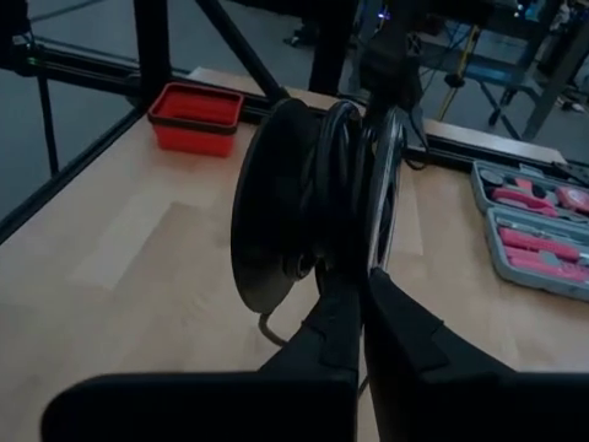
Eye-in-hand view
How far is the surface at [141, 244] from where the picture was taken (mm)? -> Roughly 410 millimetres.
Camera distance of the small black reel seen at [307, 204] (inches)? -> Roughly 4.7 inches.
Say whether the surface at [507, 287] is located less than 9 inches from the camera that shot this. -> Nope.
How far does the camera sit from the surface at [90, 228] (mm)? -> Roughly 416 millimetres.
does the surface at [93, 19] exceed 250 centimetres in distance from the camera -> Yep.
